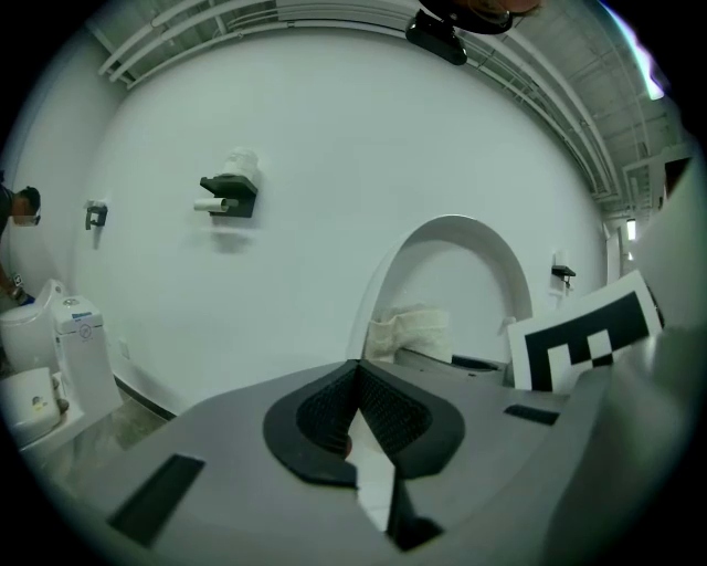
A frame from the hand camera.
How far into the scene is the black holder @ column 229, row 194, counting from the camera in inches?

Around 16.9 inches.

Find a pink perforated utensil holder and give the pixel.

There isn't a pink perforated utensil holder in this view.

Can you measure the spot at pixel column 328, row 247 to the spot at pixel column 389, row 388 in inches?

Around 18.2 inches.

